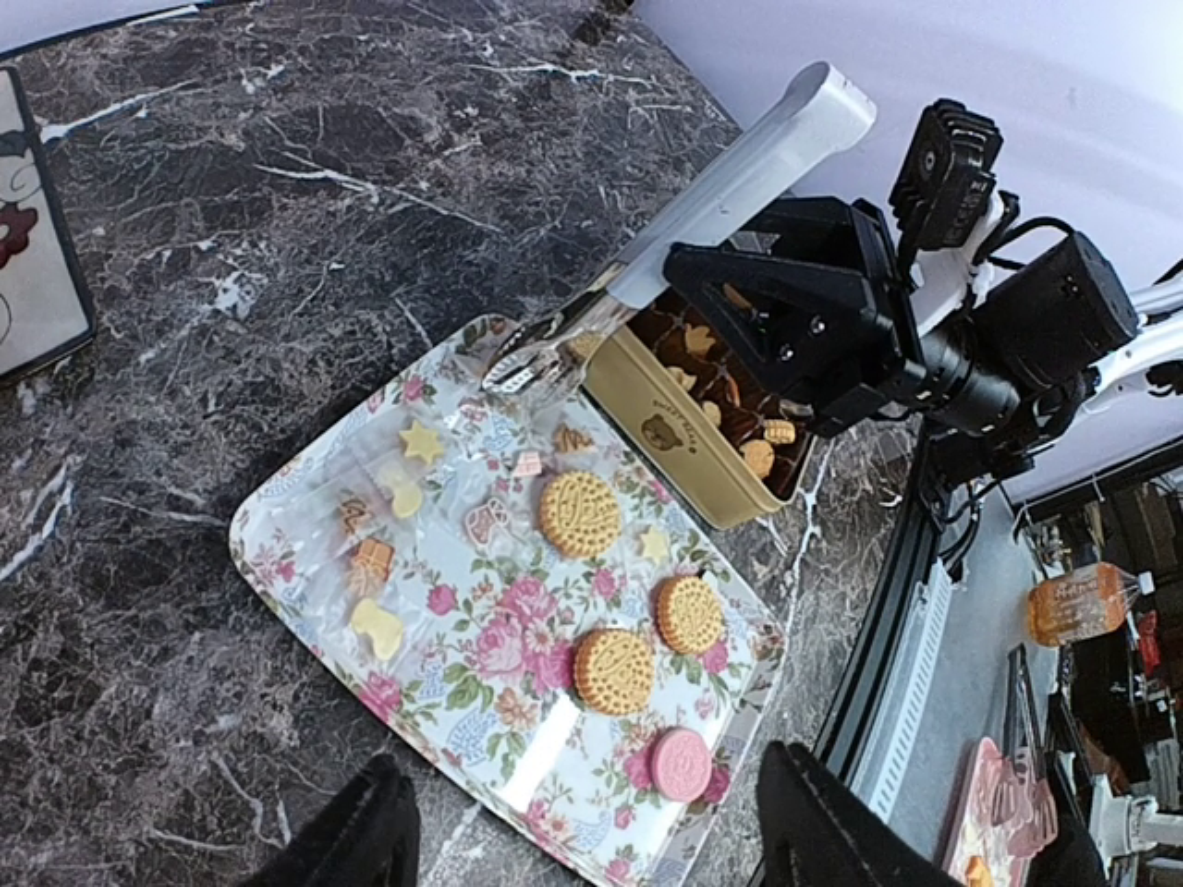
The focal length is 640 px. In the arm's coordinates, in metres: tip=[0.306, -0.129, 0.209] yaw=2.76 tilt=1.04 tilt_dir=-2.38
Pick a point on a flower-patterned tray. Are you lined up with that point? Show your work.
Flower-patterned tray: at (474, 688)
Going straight down, the gripper lands at: (325, 751)
Offset right in the picture ≈ 0.068 m
Offset up in the picture ≈ 0.036 m
Picture right, in the arm's axes = (cos(yaw), sin(yaw)) = (cos(2.76), sin(2.76)) = (-0.928, 0.372)
Picture up, in the arm's axes = (-sin(yaw), cos(yaw)) = (-0.372, -0.928)
Move = offset right * picture right + offset up * picture up = 0.068 * (-0.928, 0.372) + 0.036 * (-0.372, -0.928) = (-0.076, -0.008) m
Target = tip + move = (0.306, -0.129) + (-0.076, -0.008) = (0.230, -0.137) m
Length of the move = sqrt((-0.076)^2 + (-0.008)^2) = 0.076 m
Lined up (within 0.02 m)? 0.076 >= 0.02, so no
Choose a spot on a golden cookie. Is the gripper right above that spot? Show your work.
Golden cookie: at (581, 509)
Going straight down, the gripper lands at: (325, 751)
Offset right in the picture ≈ 0.121 m
Offset up in the picture ≈ 0.136 m
Picture right, in the arm's axes = (cos(yaw), sin(yaw)) = (cos(2.76), sin(2.76)) = (-0.928, 0.372)
Picture up, in the arm's axes = (-sin(yaw), cos(yaw)) = (-0.372, -0.928)
Move = offset right * picture right + offset up * picture up = 0.121 * (-0.928, 0.372) + 0.136 * (-0.372, -0.928) = (-0.163, -0.081) m
Target = tip + move = (0.306, -0.129) + (-0.163, -0.081) = (0.143, -0.210) m
Length of the move = sqrt((-0.163)^2 + (-0.081)^2) = 0.182 m
Lined up (within 0.02 m)? 0.182 >= 0.02, so no
